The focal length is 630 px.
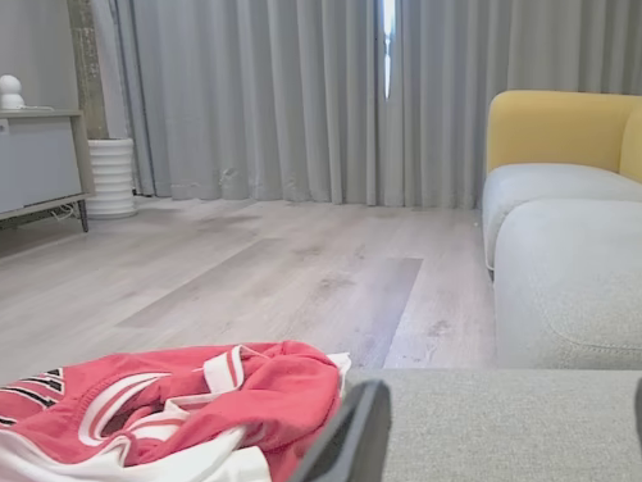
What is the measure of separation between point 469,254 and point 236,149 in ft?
6.18

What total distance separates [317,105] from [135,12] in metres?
1.05

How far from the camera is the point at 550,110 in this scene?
8.981 feet

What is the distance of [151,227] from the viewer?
10.441ft

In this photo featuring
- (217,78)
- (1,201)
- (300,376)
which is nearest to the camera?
(300,376)

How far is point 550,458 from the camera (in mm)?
324

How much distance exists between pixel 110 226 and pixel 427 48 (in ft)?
6.14

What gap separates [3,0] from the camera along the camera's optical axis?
3214 millimetres

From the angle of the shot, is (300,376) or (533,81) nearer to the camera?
(300,376)

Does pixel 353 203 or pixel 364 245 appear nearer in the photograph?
pixel 364 245

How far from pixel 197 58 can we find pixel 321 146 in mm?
788

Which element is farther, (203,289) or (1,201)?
(1,201)

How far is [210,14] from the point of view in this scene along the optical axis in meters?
3.91

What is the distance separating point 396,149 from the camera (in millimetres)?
3801

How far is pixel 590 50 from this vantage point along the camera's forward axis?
3464 millimetres

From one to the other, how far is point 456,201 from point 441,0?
108.1cm

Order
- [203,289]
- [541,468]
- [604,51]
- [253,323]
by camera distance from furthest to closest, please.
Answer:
[604,51] → [203,289] → [253,323] → [541,468]

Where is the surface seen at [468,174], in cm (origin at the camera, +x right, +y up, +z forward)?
(85.2, 40.0, 372.2)

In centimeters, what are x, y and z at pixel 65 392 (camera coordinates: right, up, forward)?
(-15.4, -9.6, 43.3)

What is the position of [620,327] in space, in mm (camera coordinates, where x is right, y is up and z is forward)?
(330, -91, 649)

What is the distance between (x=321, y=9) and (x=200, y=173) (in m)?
1.15

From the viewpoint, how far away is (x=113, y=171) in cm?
334.7

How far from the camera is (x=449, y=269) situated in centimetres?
230.2
